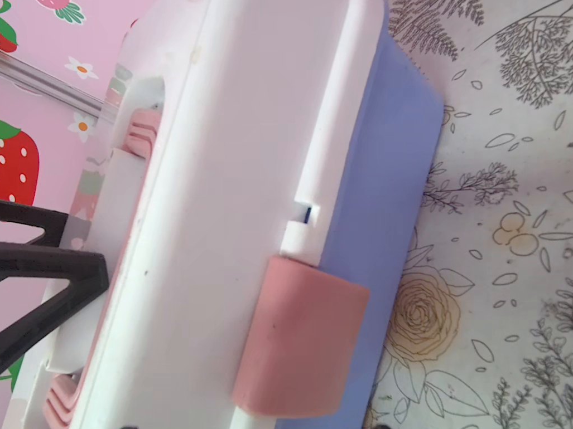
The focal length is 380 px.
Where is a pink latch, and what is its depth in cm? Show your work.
Location: (298, 337)
Edge pixels: (280, 418), (320, 271)
Apparent size = sqrt((320 - 280)**2 + (418 - 271)**2) = 152 px
True size ~ 4.9 cm
Distance from the camera = focal length * true size / apparent size = 380 * 4.9 / 152 = 12.3 cm
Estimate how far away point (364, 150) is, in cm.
14.6
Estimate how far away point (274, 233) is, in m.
0.128
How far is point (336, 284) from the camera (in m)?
0.132
